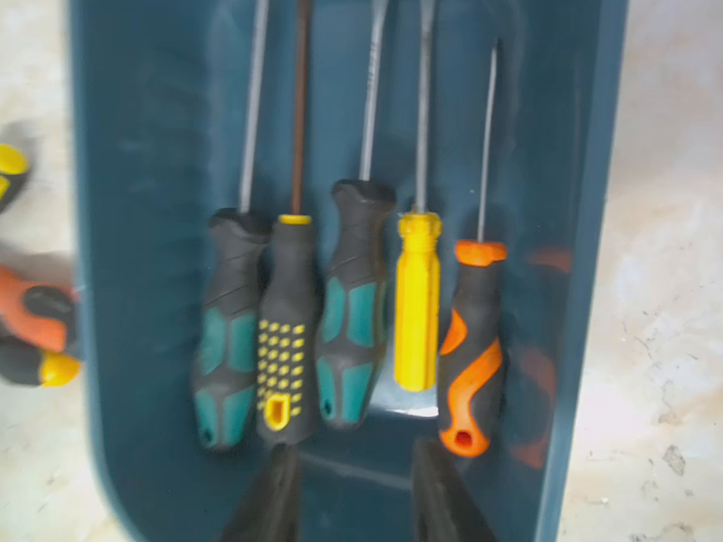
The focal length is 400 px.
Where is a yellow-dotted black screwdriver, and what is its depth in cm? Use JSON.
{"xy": [288, 393], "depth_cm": 17.3}
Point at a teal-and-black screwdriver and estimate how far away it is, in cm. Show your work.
Pixel: (351, 331)
Opposite edges: (333, 195), (395, 199)
Apparent size = sqrt((395 - 333)^2 + (199 - 195)^2) = 62 px
Physical size ≈ 2.6 cm
Distance from the camera = focal length * physical size / apparent size = 400 * 2.6 / 62 = 16.8 cm
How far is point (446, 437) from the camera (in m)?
0.161
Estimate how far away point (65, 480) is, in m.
0.259
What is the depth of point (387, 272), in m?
0.166
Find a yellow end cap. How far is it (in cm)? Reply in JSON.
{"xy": [2, 157], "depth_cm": 21.1}
